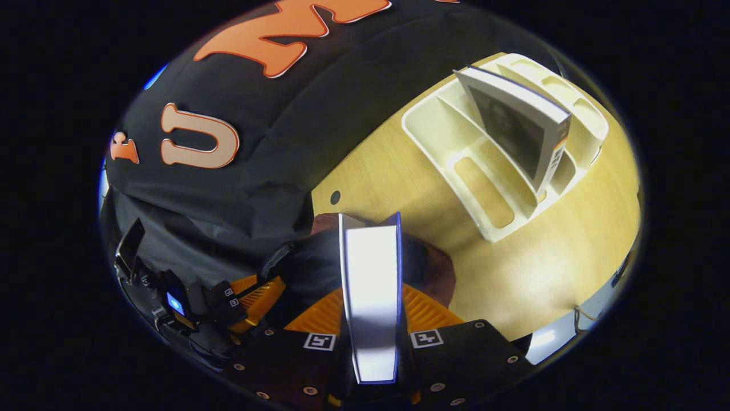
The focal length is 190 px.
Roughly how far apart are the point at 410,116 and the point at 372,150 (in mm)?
317

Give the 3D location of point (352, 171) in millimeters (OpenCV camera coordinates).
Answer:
(-45, -145, 598)

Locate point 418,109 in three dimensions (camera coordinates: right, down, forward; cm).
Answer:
(8.3, -18.1, 24.1)

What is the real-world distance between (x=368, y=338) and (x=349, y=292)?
0.043 metres

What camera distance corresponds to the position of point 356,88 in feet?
1.258

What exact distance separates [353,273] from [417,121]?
27.8 cm

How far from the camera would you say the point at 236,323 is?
0.419 feet

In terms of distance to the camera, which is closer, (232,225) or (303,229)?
(232,225)

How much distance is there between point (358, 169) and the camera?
584mm

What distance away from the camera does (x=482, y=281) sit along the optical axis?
26.8cm

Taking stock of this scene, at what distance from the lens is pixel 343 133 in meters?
0.537

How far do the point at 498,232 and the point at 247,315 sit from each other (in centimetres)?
41.1

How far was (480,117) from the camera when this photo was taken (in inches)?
8.87

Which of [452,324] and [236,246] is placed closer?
[452,324]

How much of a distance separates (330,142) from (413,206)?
0.353 meters

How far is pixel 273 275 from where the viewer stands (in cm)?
20.9

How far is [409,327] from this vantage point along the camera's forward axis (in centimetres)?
7.7

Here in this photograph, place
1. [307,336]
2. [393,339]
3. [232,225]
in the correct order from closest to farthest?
[307,336]
[393,339]
[232,225]

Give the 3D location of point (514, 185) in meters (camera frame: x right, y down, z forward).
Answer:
(0.283, -0.053, 0.261)

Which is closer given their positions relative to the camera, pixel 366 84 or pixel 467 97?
pixel 467 97

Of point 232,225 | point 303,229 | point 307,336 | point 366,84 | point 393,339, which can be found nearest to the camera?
point 307,336

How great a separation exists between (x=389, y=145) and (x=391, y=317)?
0.518m

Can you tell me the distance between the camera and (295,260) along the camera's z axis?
0.220 m
